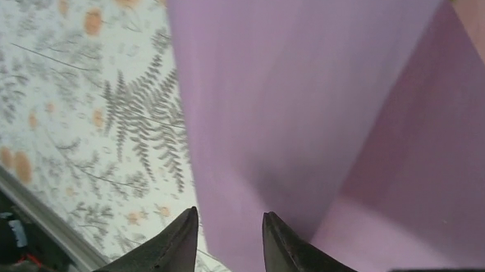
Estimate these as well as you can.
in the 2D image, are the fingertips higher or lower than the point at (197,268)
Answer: higher
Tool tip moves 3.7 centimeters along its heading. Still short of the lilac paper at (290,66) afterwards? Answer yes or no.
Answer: yes
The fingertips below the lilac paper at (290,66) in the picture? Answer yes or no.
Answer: yes
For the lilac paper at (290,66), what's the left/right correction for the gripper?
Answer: right: 35 millimeters
